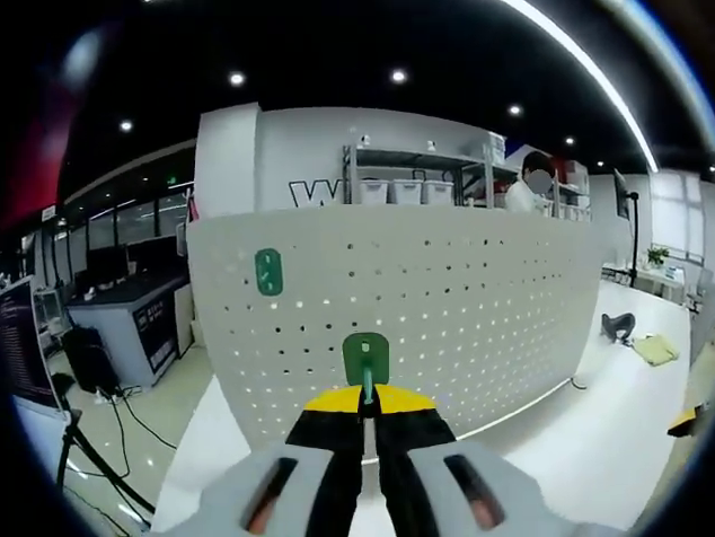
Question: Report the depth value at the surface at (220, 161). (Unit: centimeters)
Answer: 200.8 cm

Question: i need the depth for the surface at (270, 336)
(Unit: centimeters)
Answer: 22.3 cm

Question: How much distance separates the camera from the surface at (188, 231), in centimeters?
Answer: 19.1 cm

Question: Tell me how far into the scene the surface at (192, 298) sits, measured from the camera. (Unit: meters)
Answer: 2.075 m

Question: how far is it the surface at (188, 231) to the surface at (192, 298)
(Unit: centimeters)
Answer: 248.9 cm

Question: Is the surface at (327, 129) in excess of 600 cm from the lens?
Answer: no

